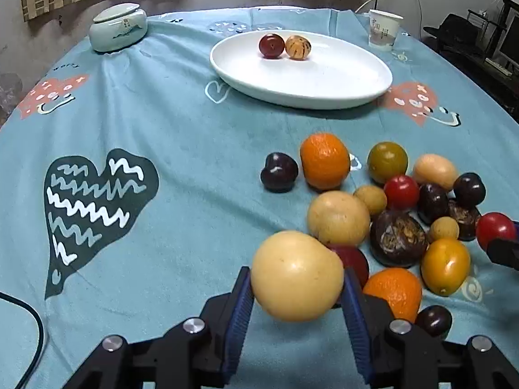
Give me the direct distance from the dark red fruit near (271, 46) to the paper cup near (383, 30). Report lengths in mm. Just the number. 265
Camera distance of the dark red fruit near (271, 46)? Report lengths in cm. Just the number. 37.5
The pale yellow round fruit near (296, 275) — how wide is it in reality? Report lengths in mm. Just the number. 38
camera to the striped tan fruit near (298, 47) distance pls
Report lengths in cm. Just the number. 38.1
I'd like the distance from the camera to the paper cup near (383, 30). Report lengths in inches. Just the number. 18.7
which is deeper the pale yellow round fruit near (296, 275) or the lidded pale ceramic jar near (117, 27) lidded pale ceramic jar
